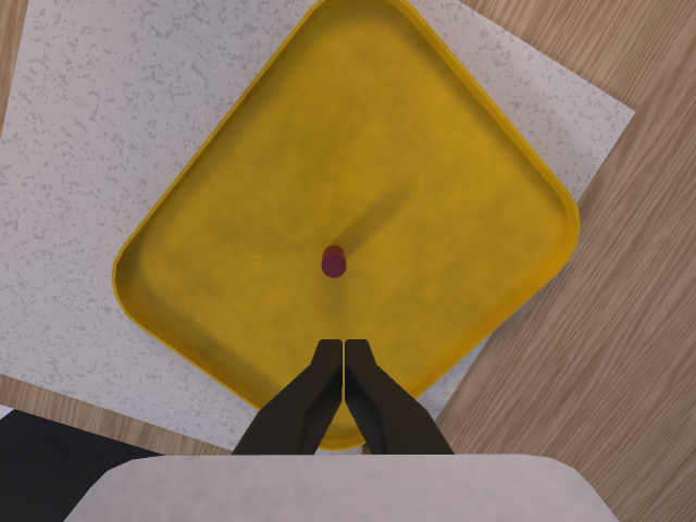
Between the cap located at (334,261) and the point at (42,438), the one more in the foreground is the cap located at (334,261).
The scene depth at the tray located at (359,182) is 0.247m.
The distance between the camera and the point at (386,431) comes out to 0.084m.
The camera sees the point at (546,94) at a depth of 0.239m.
